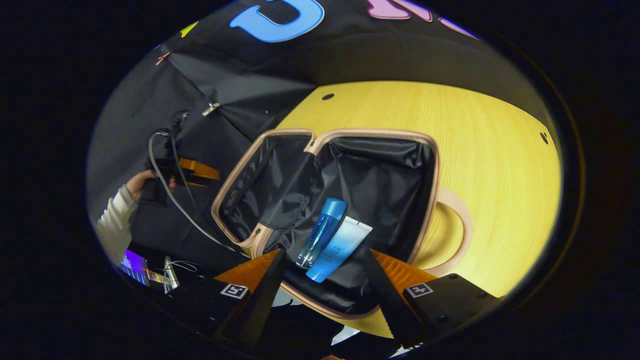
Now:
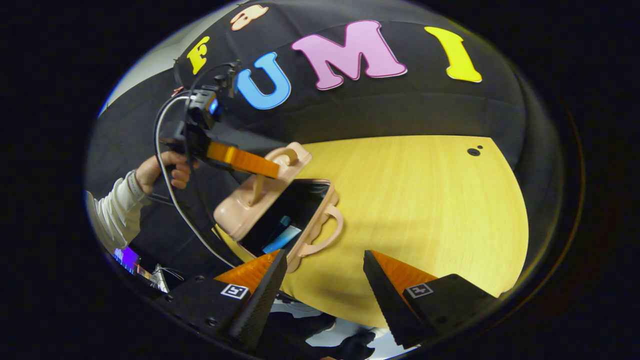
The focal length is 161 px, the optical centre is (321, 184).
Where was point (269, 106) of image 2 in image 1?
[287, 37]
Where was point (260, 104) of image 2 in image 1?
[273, 37]
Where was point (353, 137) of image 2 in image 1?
[413, 82]
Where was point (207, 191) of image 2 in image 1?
[205, 158]
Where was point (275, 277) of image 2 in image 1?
on the gripper
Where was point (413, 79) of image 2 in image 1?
out of view
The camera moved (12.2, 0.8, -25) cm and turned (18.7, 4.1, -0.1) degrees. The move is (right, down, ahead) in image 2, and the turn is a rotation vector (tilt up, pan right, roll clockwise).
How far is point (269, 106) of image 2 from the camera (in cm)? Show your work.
In image 1: (287, 37)
Lens distortion: too large to triangulate
Estimated depth ~ 69.5 cm
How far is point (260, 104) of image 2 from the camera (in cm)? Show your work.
In image 1: (273, 37)
Lens distortion: too large to triangulate
Estimated depth ~ 69.6 cm
